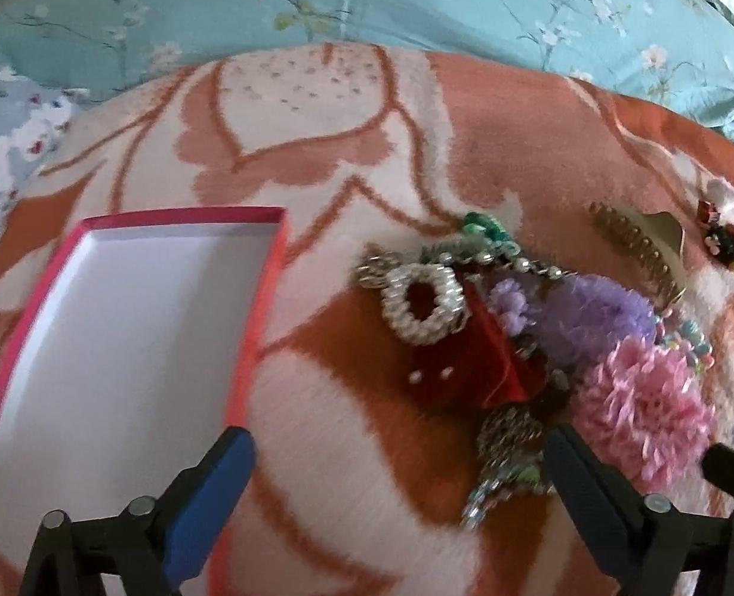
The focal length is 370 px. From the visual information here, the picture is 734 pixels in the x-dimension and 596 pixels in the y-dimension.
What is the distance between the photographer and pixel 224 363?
8.19 inches

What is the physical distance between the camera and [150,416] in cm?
18.6

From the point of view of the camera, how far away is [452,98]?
1.234 ft

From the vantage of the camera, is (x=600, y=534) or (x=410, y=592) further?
(x=410, y=592)

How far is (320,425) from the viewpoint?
0.636 ft

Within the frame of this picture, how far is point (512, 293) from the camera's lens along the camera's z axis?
0.23 m

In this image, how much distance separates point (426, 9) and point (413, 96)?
135 millimetres

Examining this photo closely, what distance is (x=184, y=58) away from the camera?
0.36m

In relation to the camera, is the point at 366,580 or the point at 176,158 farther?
the point at 176,158

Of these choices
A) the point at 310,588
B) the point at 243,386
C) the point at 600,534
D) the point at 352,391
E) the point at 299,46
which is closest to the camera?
the point at 600,534

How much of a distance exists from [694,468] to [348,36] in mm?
546

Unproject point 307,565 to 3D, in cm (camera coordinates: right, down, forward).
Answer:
(-3.2, 12.8, 14.3)

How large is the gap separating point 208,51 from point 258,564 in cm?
52.2

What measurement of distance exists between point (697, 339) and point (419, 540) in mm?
253

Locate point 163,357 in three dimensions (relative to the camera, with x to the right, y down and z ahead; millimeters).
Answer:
(-132, 36, 211)

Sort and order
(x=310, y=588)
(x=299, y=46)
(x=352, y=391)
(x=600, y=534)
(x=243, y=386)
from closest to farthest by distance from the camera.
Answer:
(x=600, y=534) → (x=310, y=588) → (x=243, y=386) → (x=352, y=391) → (x=299, y=46)

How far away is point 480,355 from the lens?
0.629 ft

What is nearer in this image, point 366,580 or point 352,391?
point 366,580

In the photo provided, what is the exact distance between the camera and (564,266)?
26.6 cm

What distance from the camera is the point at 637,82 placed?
16.23 inches

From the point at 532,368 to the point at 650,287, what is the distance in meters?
0.16

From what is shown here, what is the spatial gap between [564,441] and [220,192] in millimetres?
319

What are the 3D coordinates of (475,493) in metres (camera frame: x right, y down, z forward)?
(0.054, 0.100, 0.165)
